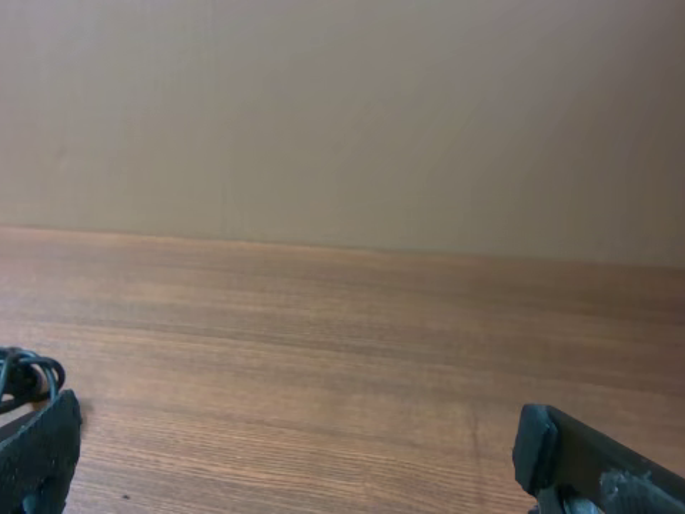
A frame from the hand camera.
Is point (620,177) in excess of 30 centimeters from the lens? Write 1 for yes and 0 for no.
1

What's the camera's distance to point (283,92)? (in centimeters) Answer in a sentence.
The estimated depth of point (283,92) from the camera is 56 centimeters.

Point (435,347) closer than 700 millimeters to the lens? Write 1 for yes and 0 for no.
1

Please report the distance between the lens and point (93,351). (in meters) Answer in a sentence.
The range from the camera to point (93,351) is 0.40 meters.

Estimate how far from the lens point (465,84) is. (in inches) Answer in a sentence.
The camera is separated from point (465,84) by 21 inches.

